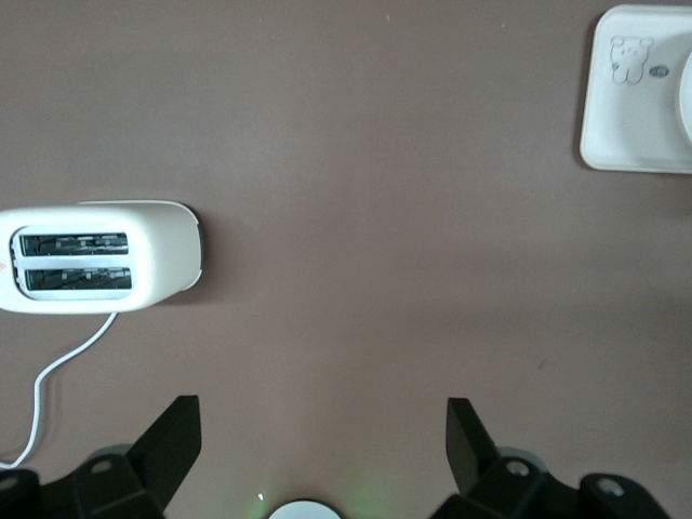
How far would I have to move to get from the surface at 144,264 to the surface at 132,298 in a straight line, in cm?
4.7 cm
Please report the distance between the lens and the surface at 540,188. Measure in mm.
626 mm
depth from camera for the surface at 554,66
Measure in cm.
60.0 cm
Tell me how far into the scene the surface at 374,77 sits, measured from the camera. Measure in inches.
23.8 in
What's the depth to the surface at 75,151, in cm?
62.5 cm
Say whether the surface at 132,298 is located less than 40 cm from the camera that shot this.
no
